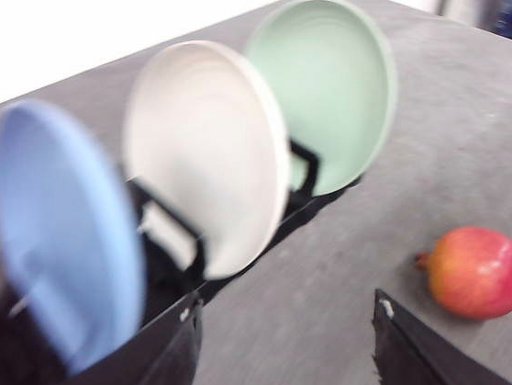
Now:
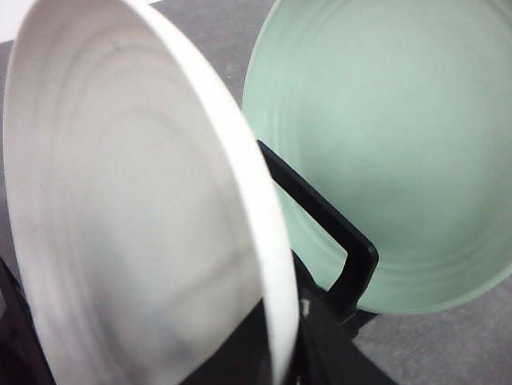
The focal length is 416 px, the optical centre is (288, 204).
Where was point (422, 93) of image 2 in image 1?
[330, 80]
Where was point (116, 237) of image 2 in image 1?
[193, 161]
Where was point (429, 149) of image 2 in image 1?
[338, 107]
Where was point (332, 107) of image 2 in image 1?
[286, 95]
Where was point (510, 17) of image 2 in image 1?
[360, 39]
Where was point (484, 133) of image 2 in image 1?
[359, 94]
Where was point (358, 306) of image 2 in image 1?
[315, 194]
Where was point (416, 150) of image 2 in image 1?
[332, 109]
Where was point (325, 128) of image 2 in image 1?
[284, 107]
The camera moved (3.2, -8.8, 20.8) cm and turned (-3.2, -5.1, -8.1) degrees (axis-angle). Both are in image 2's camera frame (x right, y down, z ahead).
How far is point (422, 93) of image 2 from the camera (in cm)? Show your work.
In image 1: (330, 80)
Lens distortion: small
With the camera's turn undone = (330, 80) rotated by (3.2, 5.1, 8.1) degrees = (388, 62)
Shift in x = 388 - 422 = -34 px
Pixels from centre = 388 - 288 = 100 px
Depth = (focal length × move right - pixels from centre × move ahead) / shift = (416 × 3.2 - 100 × 20.8) / (-34) = (1331.2 - 2080) / (-34) = -748.8 / (-34) = 22.0 cm
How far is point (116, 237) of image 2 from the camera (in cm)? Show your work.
In image 1: (193, 161)
Lens distortion: small
With the camera's turn undone = (193, 161) rotated by (3.2, 5.1, 8.1) degrees = (239, 128)
Shift in x = 239 - 116 = 123 px
Pixels from centre = 239 - 288 = -49 px
Depth = (focal length × move right - pixels from centre × move ahead) / shift = (416 × 3.2 - (-49) × 20.8) / 123 = (1331.2 - (-1019.2)) / 123 = 2350.4 / 123 = 19.1 cm
